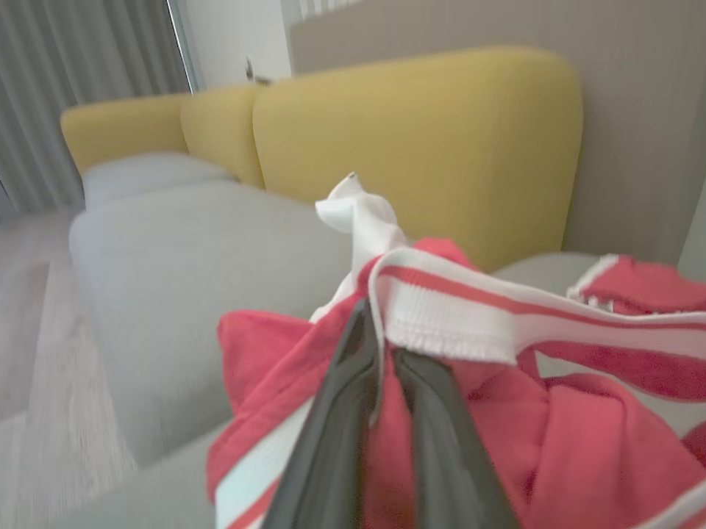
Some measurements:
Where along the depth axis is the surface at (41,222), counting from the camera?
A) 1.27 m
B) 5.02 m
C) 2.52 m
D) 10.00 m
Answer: C
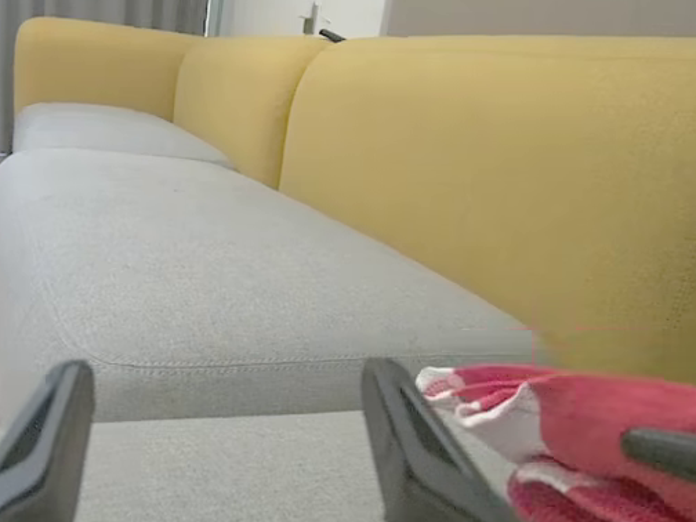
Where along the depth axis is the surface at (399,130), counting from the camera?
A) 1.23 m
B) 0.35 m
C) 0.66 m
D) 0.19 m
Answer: A
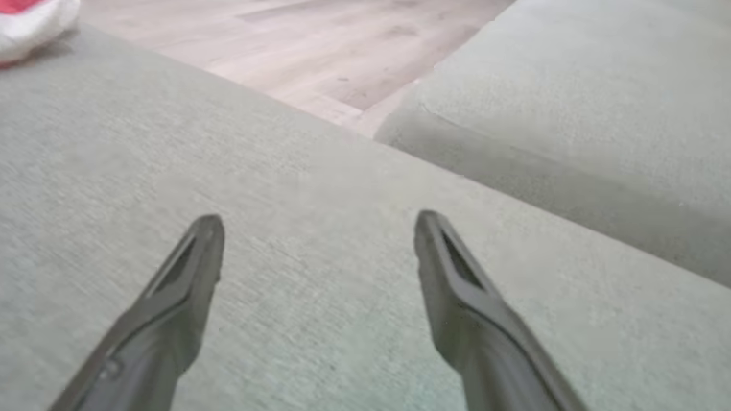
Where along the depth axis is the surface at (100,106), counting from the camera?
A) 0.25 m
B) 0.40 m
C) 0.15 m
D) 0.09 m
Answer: A
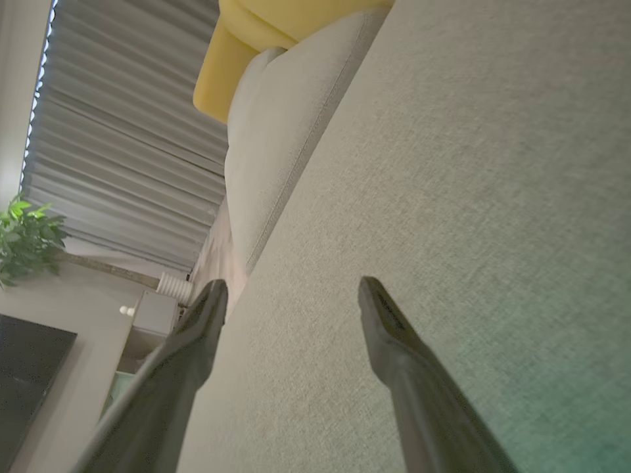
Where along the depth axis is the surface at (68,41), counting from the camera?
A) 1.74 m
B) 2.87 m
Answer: B
